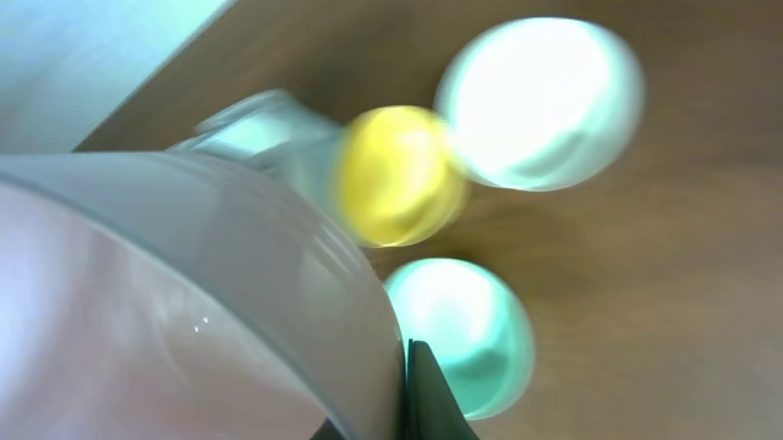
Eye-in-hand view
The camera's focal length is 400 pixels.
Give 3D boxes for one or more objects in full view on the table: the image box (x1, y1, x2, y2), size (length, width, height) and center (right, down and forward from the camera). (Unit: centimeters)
yellow cup: [334, 106, 467, 247], [11.6, 10.5, 4.7], [0.5, -3.7, 36.8] cm

